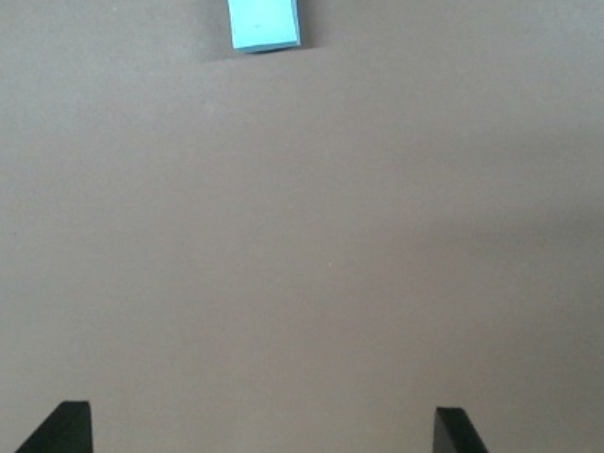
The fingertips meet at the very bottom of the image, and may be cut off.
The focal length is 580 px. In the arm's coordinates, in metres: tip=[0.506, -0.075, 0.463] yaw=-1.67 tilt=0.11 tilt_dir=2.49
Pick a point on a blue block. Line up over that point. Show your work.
Blue block: at (263, 11)
Going straight down, the gripper lands at: (315, 200)
Error right in the picture: about -0.043 m
Error up in the picture: about 0.182 m
Picture right, in the arm's axes = (cos(yaw), sin(yaw)) = (cos(-1.67), sin(-1.67)) = (-0.099, -0.995)
Picture up, in the arm's axes = (-sin(yaw), cos(yaw)) = (0.995, -0.099)
Move = error right * picture right + error up * picture up = -0.043 * (-0.099, -0.995) + 0.182 * (0.995, -0.099) = (0.185, 0.025) m
Target = tip + move = (0.506, -0.075) + (0.185, 0.025) = (0.691, -0.050) m
Length of the move = sqrt(0.185^2 + 0.025^2) = 0.187 m
Lined up before the move (within 0.02 m)? 0.187 >= 0.02, so no
